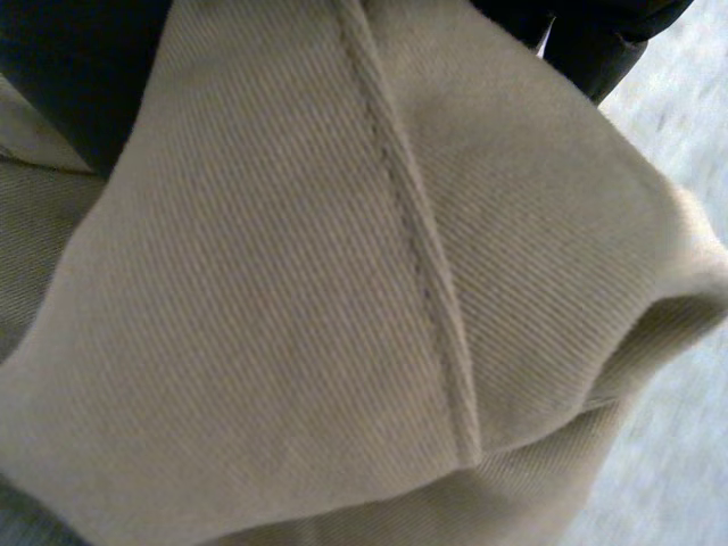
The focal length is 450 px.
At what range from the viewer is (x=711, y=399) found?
41.5 cm

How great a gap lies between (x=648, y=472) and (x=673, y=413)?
0.060m

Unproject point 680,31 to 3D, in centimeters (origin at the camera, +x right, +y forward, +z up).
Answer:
(38.9, 53.9, 28.9)

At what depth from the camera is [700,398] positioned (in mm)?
416

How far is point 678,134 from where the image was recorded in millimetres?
503

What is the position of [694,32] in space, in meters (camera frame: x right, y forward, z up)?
(0.406, 0.540, 0.288)

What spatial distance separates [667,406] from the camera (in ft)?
1.367

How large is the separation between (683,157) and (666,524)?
0.379 meters

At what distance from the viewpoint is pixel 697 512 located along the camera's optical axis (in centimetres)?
39.1

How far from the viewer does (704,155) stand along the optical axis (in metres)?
0.502

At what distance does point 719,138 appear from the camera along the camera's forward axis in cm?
50.0

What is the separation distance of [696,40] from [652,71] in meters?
0.077

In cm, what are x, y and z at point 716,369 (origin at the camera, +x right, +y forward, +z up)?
(33.8, 42.2, -9.5)

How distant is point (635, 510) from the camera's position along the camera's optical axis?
39.6 centimetres

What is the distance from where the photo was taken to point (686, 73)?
52.3 cm
